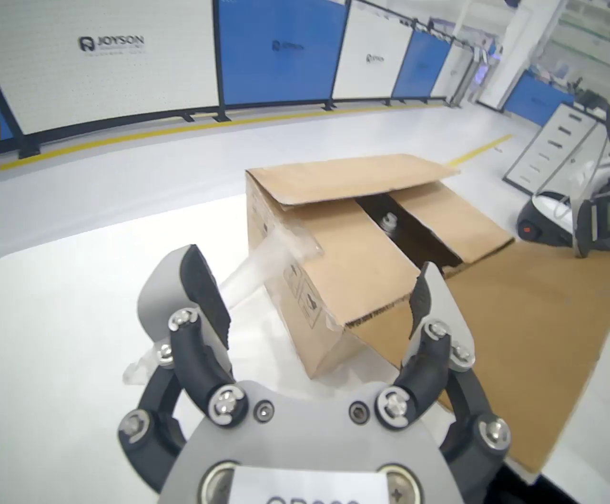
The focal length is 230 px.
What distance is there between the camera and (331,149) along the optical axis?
2.181 meters

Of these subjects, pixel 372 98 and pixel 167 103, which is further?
pixel 372 98

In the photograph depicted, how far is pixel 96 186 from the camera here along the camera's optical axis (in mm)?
1301

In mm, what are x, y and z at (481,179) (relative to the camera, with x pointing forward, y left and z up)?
(2361, -1827, 782)

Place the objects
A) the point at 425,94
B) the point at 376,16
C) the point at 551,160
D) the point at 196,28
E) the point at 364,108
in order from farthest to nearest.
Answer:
the point at 425,94 → the point at 364,108 → the point at 376,16 → the point at 551,160 → the point at 196,28

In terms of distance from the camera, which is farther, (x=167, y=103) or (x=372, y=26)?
(x=372, y=26)

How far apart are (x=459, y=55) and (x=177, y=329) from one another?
229.95 inches

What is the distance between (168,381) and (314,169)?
27.9 cm

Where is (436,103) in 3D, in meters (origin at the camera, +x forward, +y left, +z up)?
(4.333, -2.486, 2.931)

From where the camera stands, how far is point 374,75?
302.5 centimetres

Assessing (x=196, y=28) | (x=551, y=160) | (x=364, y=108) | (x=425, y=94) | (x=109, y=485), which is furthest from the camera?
(x=425, y=94)

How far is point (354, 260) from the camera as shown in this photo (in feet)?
0.728

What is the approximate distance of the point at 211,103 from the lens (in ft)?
6.667

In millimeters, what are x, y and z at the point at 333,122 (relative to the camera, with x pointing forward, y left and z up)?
(2646, -270, 1522)

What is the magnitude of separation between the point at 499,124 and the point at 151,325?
20.513 feet

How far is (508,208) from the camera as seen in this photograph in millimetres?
2040

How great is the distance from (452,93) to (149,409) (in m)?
6.375

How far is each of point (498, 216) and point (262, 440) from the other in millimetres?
2511

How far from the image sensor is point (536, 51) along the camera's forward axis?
13.524ft

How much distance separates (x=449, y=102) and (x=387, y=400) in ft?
20.513

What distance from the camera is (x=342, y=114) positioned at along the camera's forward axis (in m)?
2.876

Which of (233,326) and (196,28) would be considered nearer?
(233,326)

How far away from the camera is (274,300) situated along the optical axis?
1.097 ft
